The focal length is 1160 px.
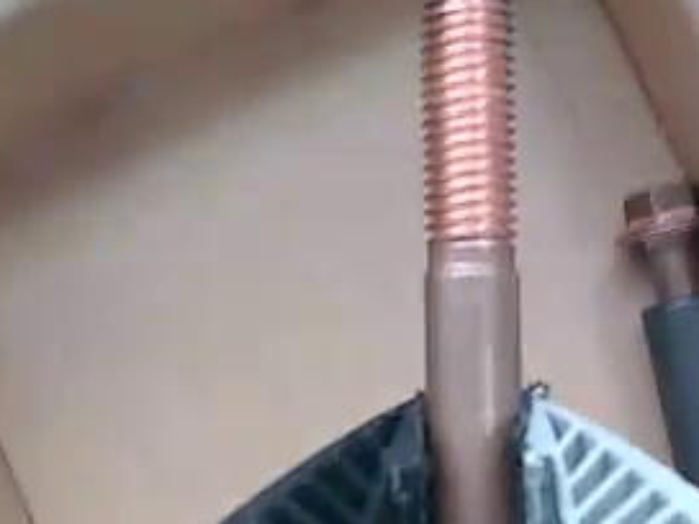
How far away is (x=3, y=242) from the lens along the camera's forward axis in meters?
0.25

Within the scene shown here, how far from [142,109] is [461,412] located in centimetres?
14.8

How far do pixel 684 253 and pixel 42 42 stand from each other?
4.98 inches

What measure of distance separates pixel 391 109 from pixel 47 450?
0.326 feet

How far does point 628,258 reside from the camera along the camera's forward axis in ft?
0.77

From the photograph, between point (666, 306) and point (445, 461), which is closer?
point (445, 461)

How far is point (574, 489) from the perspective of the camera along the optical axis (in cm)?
10.9

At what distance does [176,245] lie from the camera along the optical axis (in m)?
0.25

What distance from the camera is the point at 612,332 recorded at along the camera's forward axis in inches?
9.19

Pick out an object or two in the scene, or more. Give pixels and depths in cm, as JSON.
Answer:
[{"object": "copper-coloured bolt", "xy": [468, 160], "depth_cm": 11.8}]

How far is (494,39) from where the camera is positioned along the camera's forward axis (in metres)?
0.12

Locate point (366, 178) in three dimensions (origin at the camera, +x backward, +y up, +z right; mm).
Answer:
(-245, 17, 4)

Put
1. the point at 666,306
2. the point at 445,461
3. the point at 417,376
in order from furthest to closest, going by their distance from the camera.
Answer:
the point at 417,376
the point at 666,306
the point at 445,461

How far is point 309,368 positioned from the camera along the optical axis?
24.2 centimetres

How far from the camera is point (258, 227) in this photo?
0.25 meters

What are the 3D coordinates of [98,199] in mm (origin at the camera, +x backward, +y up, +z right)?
(-252, 13, -52)

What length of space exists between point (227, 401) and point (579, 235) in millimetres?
80
